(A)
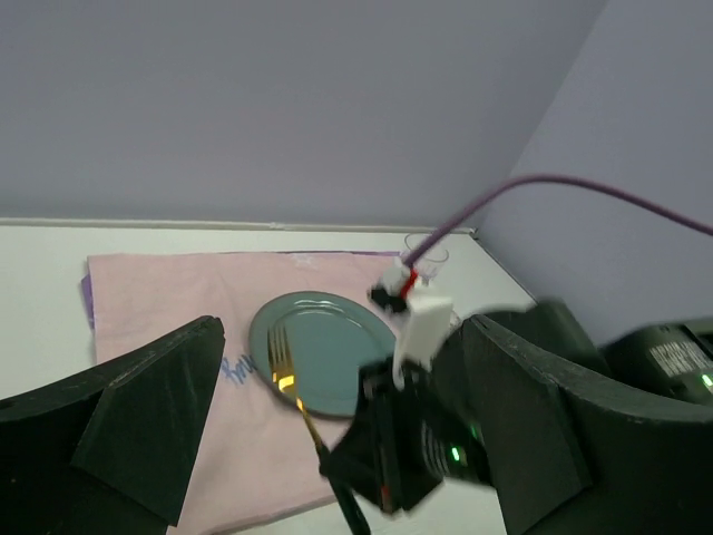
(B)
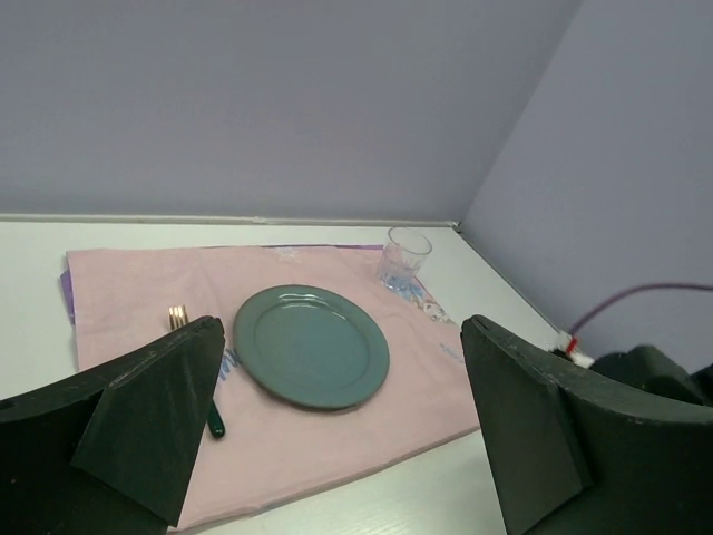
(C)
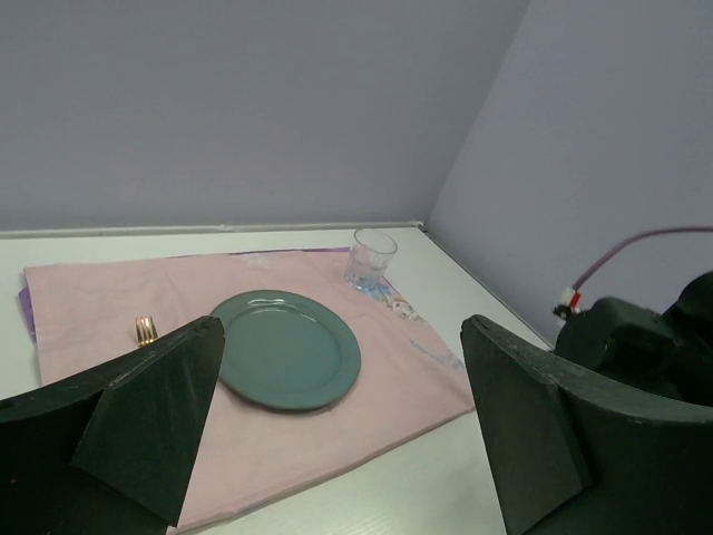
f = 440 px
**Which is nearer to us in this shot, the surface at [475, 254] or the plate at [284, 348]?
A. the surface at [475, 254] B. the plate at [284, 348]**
B.

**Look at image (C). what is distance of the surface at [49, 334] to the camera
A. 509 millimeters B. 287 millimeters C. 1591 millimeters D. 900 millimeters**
A.

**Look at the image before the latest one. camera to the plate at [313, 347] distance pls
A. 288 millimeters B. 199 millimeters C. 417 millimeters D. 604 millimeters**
D.

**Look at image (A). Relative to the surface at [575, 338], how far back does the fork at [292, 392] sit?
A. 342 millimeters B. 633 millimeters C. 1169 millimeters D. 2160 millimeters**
A.

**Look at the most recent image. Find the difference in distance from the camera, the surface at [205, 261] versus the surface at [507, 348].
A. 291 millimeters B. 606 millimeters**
B.

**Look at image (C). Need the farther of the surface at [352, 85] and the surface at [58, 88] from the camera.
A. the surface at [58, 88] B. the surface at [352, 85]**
B.

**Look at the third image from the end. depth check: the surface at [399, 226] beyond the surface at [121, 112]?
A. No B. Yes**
B.

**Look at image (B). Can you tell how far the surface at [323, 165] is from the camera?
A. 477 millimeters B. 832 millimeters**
B.

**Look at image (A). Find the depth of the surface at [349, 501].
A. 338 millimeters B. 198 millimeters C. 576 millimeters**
A.

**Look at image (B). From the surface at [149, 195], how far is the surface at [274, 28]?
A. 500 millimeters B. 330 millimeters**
B.

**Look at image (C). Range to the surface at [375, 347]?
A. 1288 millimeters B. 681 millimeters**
B.

